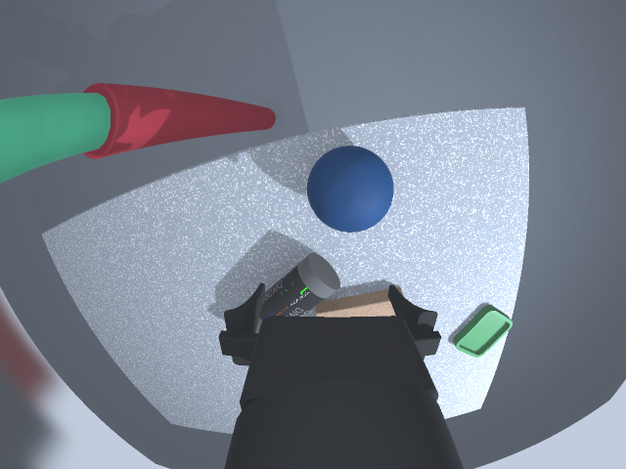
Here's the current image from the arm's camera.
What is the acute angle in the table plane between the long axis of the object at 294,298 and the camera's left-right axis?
Approximately 46°.
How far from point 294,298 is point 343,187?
Approximately 5 inches.
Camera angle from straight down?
Approximately 23°.
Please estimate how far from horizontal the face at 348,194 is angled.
Approximately 9°.
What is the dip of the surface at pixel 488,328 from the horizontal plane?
Approximately 0°.
